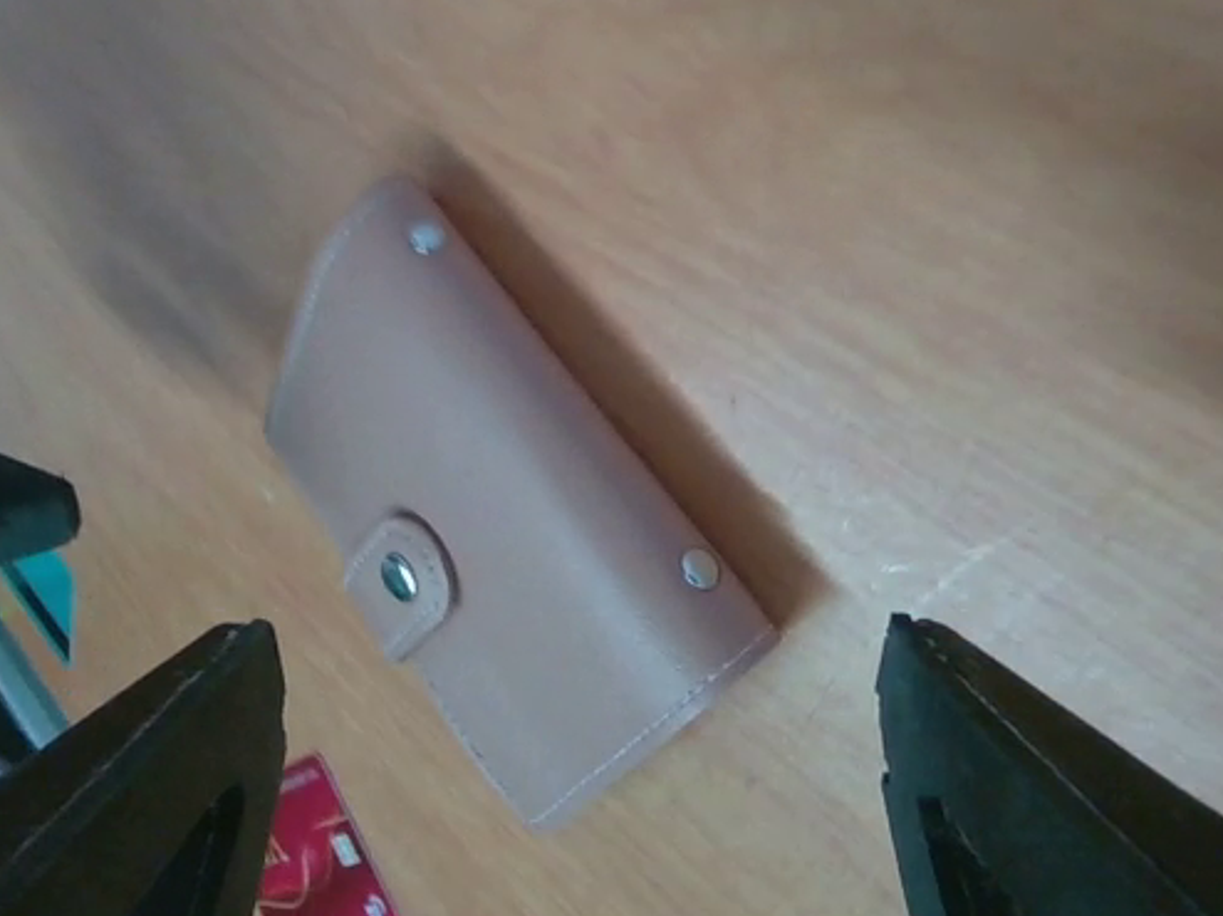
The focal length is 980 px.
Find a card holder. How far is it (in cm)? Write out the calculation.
Position in the image: (523, 563)
Edge pixels: (304, 299), (662, 742)
Size in the image = √((662 - 304)² + (742 - 299)²) = 570 px
Physical size ≈ 10.2 cm
Depth = focal length × physical size / size in the image = 980 × 10.2 / 570 = 17.5 cm
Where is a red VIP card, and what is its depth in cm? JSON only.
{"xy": [320, 880], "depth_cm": 27.8}
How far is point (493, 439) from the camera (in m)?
0.165
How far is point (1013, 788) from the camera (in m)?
0.071
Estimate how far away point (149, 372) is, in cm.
28.0
